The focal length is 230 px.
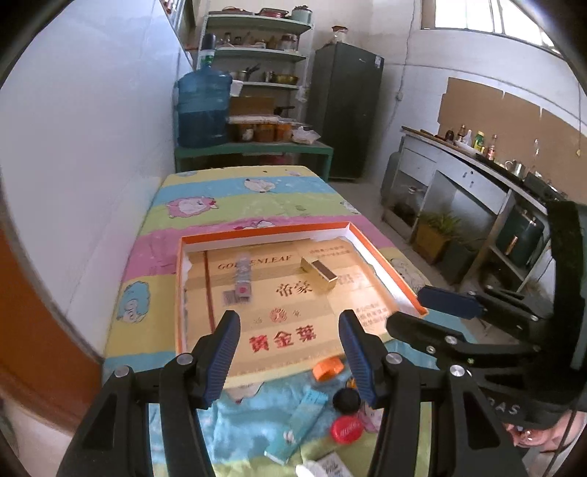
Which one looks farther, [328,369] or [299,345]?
[299,345]

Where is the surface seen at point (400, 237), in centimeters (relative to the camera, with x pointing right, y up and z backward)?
(79.0, 13.9, -148.2)

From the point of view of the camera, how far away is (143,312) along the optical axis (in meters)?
0.237

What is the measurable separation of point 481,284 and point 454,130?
1.196m

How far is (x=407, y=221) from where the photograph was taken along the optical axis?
145.2cm

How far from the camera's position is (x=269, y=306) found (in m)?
0.270

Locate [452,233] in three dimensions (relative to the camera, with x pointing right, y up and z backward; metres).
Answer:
(1.002, 0.140, -1.127)

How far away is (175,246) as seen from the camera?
347 mm

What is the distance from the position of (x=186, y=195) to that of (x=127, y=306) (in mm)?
353

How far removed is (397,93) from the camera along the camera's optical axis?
1.623 metres

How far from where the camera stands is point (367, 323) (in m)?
0.270

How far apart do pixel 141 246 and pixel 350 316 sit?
1.237 feet

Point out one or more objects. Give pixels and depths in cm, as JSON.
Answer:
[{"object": "orange-rimmed tray", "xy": [385, 264], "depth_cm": 32.7}, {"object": "red cap", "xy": [346, 430], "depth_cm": 15.5}, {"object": "black cap", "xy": [346, 400], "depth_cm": 17.9}, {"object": "teal box", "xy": [299, 422], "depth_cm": 16.3}, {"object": "gold matchbox-like box", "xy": [320, 276], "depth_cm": 30.5}, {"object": "cartoon bedsheet", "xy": [228, 200], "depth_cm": 49.7}]

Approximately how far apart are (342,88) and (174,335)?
2216mm

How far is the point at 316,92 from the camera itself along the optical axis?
171.2cm

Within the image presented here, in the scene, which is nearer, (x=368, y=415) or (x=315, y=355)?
(x=368, y=415)

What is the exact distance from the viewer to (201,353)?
0.080m

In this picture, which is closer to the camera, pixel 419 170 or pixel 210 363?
pixel 210 363
